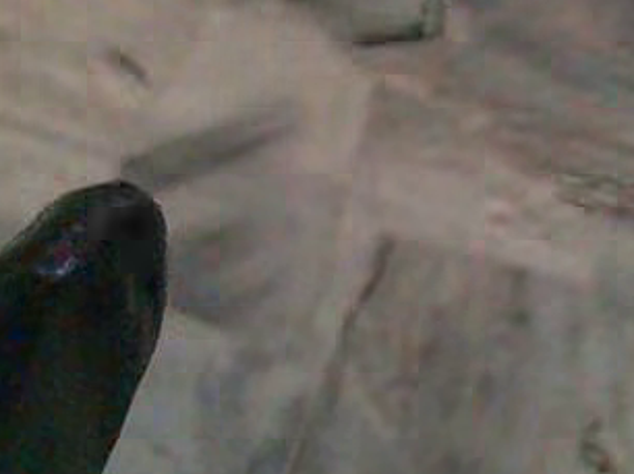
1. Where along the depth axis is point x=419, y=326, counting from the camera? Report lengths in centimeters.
106.2 cm.
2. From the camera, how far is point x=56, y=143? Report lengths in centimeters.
118.1 cm.
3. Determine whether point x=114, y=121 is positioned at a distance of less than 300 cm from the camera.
Yes.
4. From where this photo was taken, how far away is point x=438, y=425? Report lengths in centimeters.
97.1 cm.
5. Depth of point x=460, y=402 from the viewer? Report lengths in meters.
0.994 m.
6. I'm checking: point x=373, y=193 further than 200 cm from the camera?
No.
